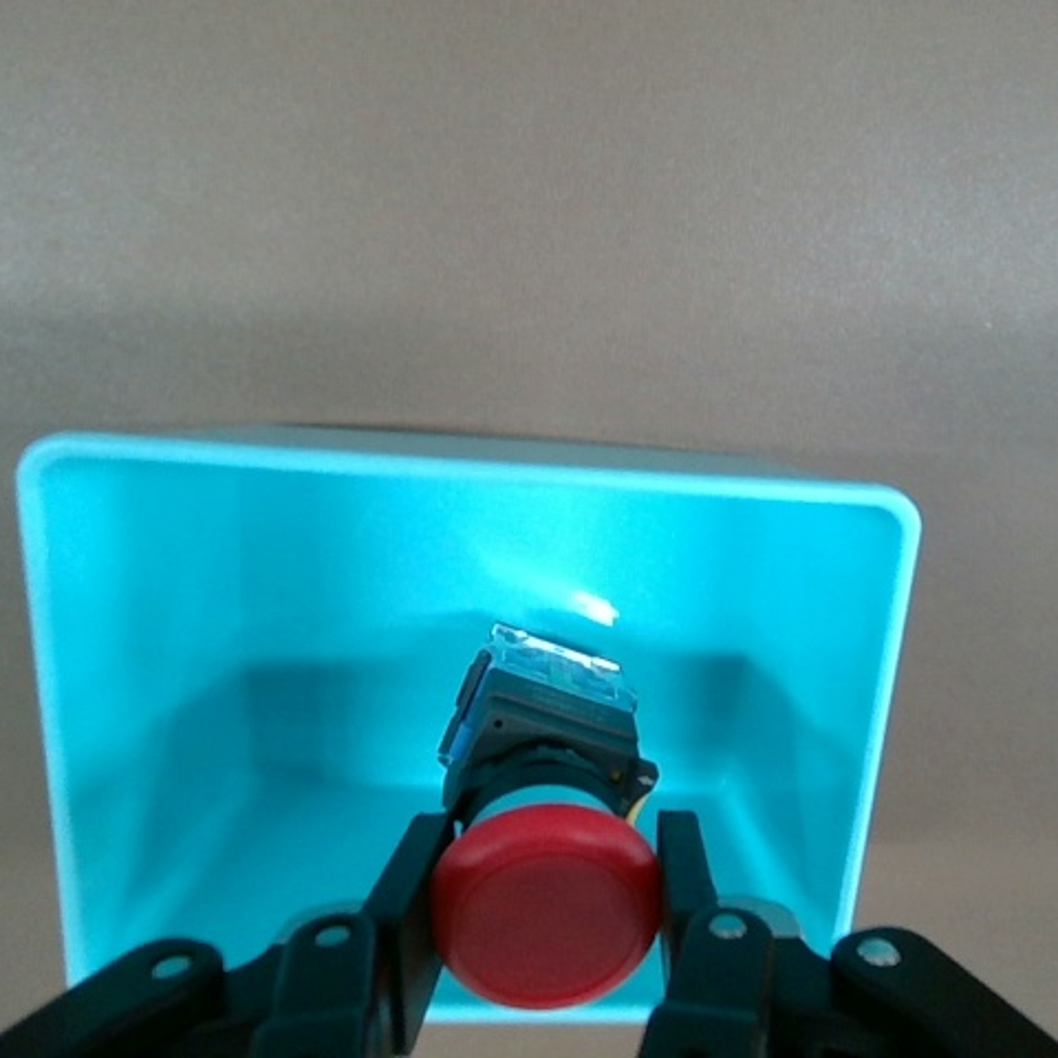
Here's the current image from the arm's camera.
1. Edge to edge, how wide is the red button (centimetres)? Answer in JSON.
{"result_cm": 3.5}
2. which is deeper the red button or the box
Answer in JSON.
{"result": "box"}
